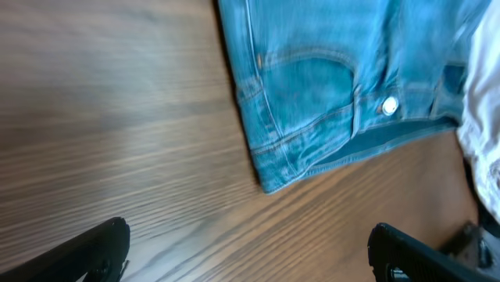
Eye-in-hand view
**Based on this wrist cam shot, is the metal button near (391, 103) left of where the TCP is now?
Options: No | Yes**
No

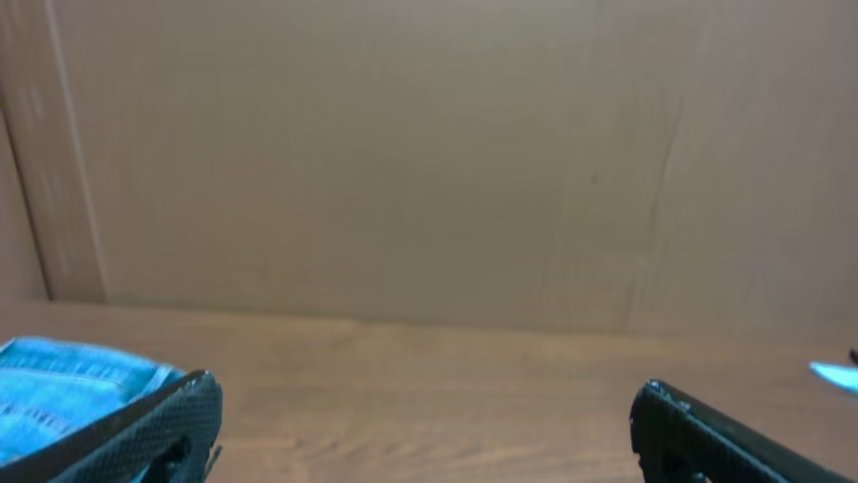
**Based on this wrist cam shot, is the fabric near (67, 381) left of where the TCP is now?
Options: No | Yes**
Yes

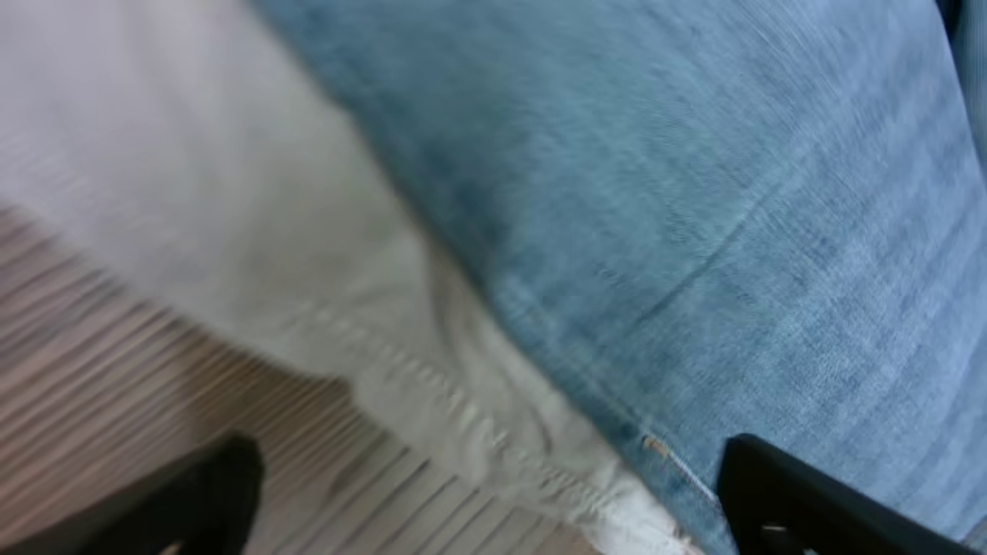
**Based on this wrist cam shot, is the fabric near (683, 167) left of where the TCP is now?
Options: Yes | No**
No

